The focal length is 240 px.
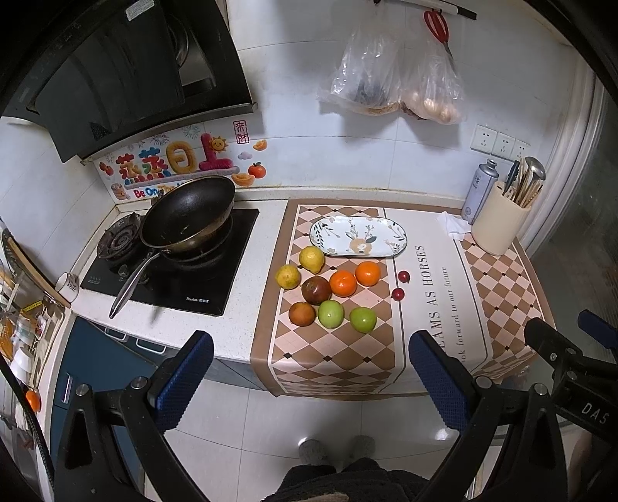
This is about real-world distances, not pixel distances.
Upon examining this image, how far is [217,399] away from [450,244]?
1.304 m

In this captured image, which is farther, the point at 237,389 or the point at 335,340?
the point at 237,389

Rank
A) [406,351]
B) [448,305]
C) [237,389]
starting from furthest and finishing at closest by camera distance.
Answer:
[237,389] → [448,305] → [406,351]

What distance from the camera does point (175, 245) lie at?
0.491 m

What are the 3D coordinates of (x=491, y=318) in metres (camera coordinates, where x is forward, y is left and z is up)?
(0.477, -0.472, -0.148)

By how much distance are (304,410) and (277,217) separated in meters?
0.931

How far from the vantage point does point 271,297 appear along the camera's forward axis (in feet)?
1.833

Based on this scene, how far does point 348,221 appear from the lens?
700 millimetres

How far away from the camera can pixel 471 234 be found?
667 millimetres

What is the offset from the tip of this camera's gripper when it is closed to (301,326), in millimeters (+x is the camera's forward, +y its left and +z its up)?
(368, 21, -103)

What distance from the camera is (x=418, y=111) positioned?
466mm

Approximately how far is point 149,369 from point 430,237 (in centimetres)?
144.3

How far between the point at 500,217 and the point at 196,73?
91.2 cm

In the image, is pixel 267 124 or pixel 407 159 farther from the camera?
pixel 407 159

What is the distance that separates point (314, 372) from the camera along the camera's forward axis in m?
0.461

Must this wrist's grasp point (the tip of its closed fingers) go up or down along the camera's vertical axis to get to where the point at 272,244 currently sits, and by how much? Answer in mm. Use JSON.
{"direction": "up", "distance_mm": 86}

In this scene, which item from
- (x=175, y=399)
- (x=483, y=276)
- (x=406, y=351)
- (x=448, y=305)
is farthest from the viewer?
(x=483, y=276)

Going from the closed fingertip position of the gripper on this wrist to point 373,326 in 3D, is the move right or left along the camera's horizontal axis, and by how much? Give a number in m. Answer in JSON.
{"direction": "right", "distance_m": 0.130}

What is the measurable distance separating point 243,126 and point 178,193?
0.300 metres

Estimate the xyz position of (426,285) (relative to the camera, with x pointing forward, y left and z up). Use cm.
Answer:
(55.8, -29.6, -6.0)

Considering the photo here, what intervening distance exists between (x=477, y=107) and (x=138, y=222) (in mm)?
1227

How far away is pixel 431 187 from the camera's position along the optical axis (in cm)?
72.2

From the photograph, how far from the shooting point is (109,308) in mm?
543

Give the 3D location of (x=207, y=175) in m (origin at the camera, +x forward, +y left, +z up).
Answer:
(0.755, 0.374, 0.312)

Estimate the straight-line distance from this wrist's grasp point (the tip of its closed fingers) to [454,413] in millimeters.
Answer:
89

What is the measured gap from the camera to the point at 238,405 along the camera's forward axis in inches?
41.00

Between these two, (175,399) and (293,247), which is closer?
(175,399)
